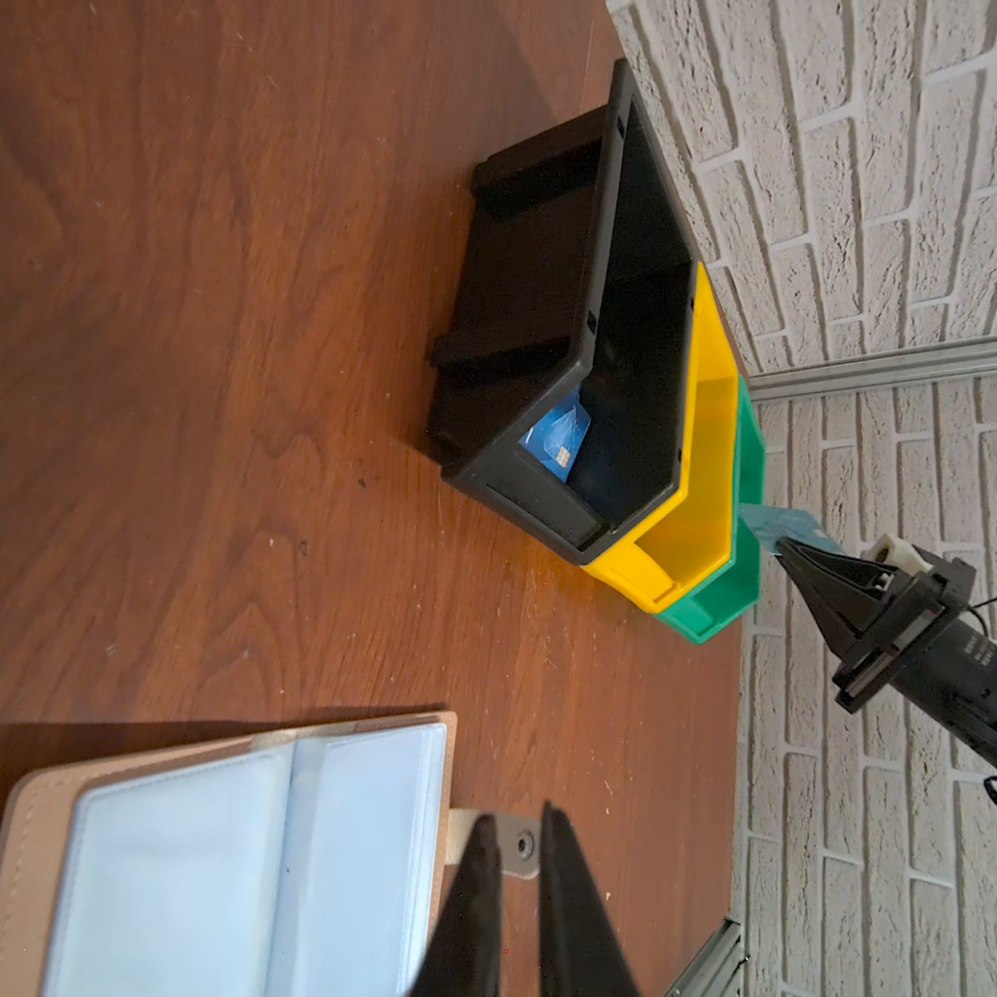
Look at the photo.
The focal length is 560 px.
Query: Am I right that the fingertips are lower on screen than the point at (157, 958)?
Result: No.
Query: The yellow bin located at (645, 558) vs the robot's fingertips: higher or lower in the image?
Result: Higher.
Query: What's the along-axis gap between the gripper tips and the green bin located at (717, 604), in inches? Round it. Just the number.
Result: 13
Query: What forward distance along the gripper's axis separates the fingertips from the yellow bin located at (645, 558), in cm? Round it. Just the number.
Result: 24
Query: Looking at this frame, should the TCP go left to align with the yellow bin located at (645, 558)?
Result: No.
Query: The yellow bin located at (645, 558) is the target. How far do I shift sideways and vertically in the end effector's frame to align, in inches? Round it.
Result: right by 3; down by 4
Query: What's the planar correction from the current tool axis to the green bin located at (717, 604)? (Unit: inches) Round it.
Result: right by 7; down by 8
